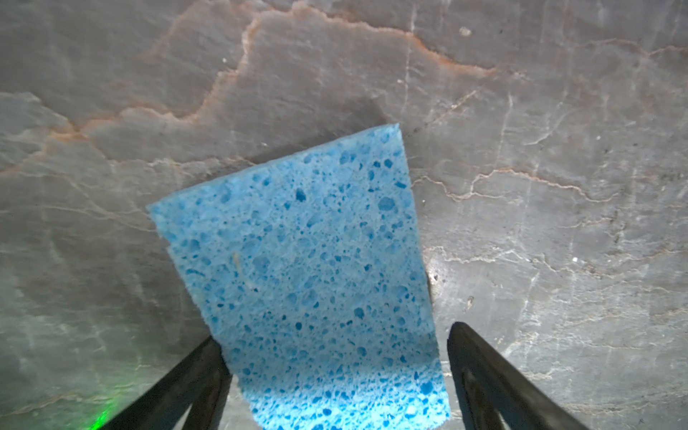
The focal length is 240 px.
From the wrist camera view, how far is the blue sponge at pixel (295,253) from the fingertips?
4.4 cm.

